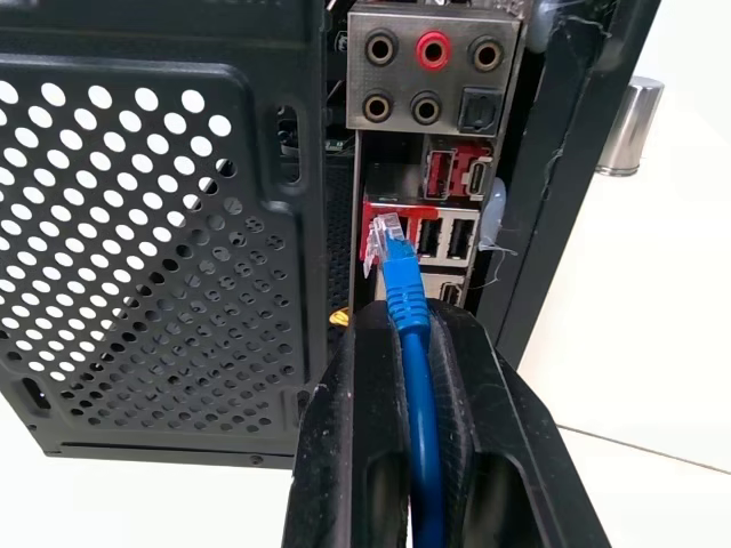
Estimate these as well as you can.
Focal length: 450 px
Using depth, how far is pixel (214, 29) from pixel (434, 232), in cm?
7.6
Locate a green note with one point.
Not visible.
Find the depth of the metal cylinder. (in cm)
39.0
